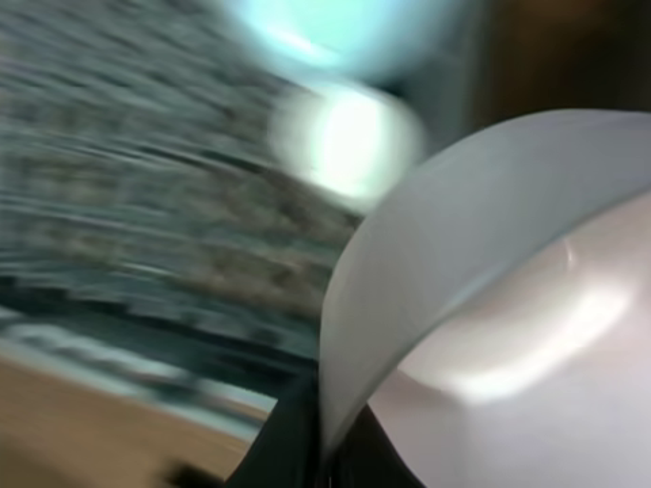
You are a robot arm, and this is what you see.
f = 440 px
**Question:** Let me know the depth of the spot at (227, 229). In inches, please. Answer in a sentence.
**Answer:** It's about 14.0 inches away.

**Question:** What's the 3D distance the spot at (227, 229) to the spot at (638, 67) in inches? Tell me briefly.
**Answer:** Approximately 11.6 inches.

**Question:** Are the camera and the spot at (638, 67) separated by more than 20 inches? Write 1 for yes and 0 for no.
**Answer:** 0

